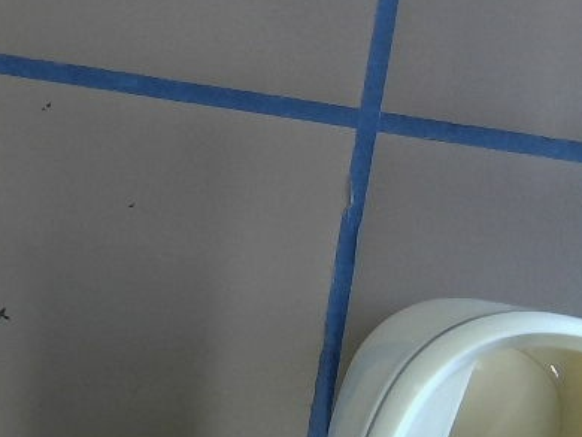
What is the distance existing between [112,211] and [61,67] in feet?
0.25

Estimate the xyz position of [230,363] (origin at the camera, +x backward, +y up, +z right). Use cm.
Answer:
(-34.5, -7.3, -3.1)

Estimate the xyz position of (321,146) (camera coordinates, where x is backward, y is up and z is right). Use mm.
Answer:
(-348, 36, 15)

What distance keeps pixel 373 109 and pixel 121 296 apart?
0.16 meters

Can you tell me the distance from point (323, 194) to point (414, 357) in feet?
0.47

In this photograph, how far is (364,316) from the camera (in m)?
0.35

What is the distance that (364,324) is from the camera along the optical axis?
0.35 m

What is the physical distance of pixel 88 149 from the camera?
0.35m

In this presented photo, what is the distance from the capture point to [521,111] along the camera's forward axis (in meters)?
0.35

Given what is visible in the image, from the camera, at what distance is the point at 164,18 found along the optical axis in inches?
13.71

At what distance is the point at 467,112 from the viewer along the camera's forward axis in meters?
0.35

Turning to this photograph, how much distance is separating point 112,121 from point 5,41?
6.7 cm

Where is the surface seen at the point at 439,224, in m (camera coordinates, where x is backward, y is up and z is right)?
(-0.348, -0.003, 0.074)

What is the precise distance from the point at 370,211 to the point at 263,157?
2.37 inches

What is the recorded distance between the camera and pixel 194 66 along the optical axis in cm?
34.8

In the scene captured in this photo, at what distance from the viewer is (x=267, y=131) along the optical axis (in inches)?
13.68

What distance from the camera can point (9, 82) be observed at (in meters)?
0.35

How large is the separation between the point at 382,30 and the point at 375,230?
0.10 m
